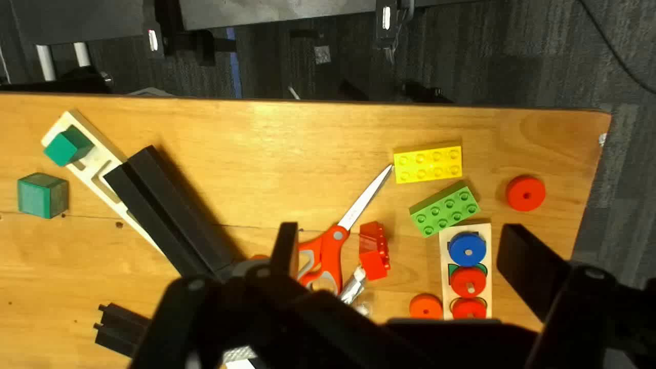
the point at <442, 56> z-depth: 118.5 cm.
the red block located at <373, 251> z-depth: 36.6 cm.
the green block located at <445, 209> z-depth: 38.5 cm.
